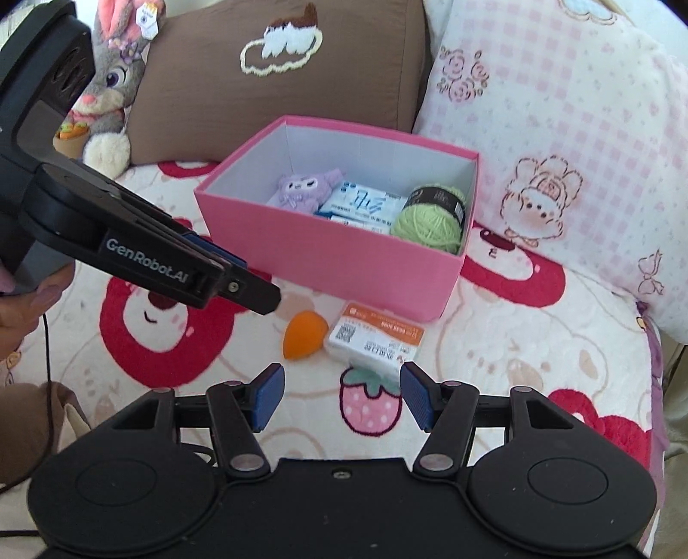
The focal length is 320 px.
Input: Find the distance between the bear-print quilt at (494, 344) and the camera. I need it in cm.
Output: Depth: 31.4 cm.
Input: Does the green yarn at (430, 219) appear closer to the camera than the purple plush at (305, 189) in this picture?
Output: Yes.
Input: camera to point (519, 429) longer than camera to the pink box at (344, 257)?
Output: No.
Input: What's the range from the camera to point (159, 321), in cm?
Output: Estimated at 33.7 cm.
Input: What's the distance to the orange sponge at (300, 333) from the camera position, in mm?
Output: It's 307 mm away.
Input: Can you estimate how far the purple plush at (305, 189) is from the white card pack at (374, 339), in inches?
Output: Somewhere around 9.0 in.
